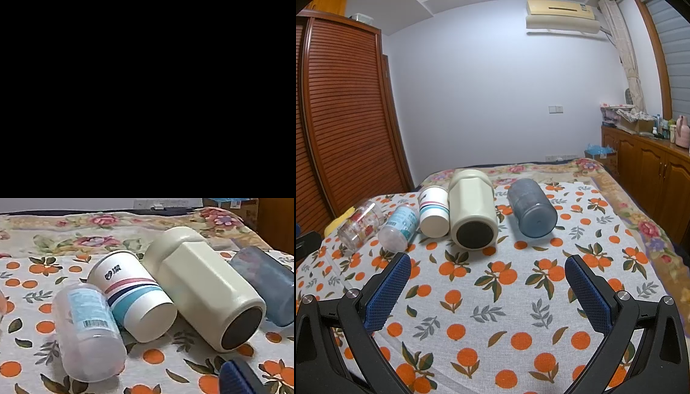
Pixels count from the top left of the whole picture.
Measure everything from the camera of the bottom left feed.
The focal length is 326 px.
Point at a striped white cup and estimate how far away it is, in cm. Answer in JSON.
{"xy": [137, 293], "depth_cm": 31.2}
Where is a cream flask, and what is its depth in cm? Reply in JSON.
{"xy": [205, 288], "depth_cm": 30.2}
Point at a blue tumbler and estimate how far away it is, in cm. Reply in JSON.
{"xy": [270, 284], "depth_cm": 34.2}
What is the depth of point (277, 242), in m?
1.81
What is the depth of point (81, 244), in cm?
121.6
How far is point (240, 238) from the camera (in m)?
1.26
